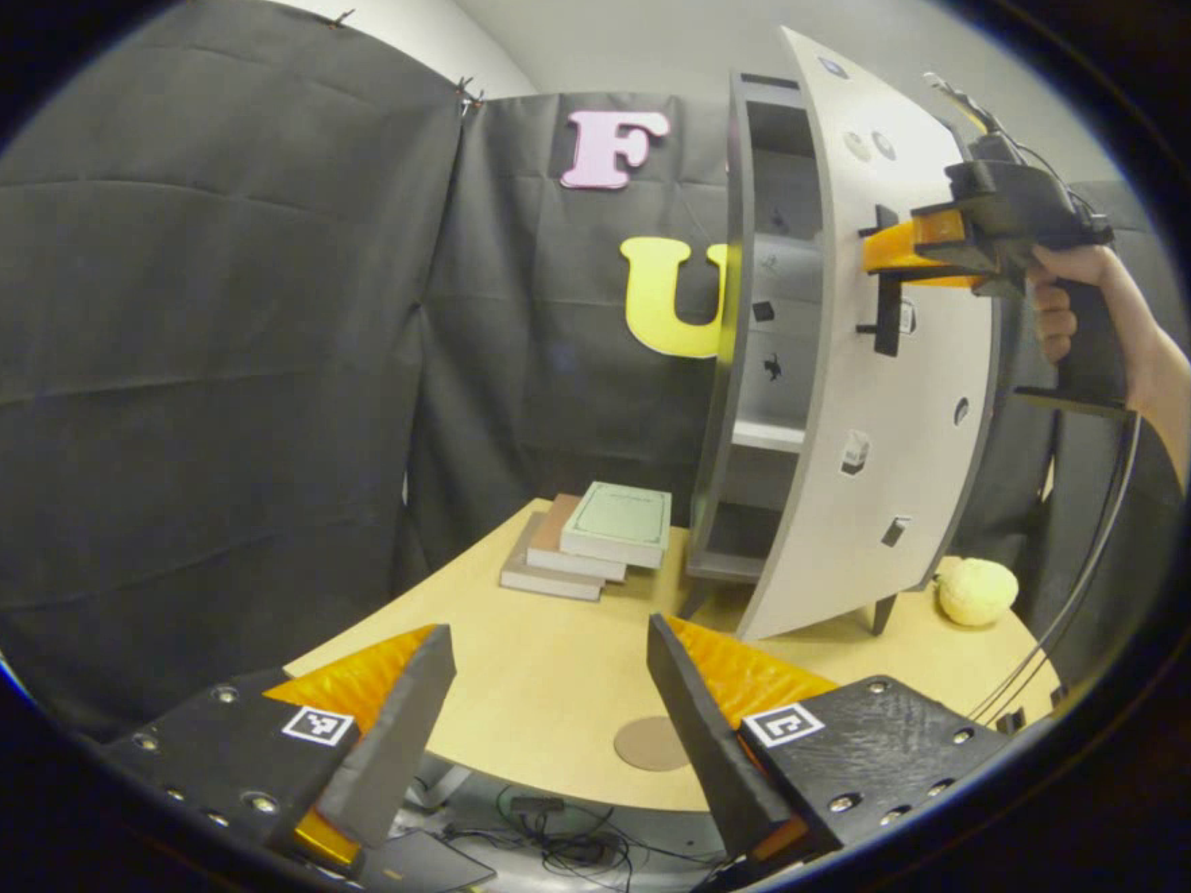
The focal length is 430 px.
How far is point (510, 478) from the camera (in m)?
1.068
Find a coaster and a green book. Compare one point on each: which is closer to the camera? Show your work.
Coaster: pixel (645, 729), depth ≈ 35.5 cm
Green book: pixel (622, 520), depth ≈ 71.2 cm
Compare the depths: 35.5 < 71.2
Answer: coaster
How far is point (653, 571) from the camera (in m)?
0.738
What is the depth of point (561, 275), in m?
0.991
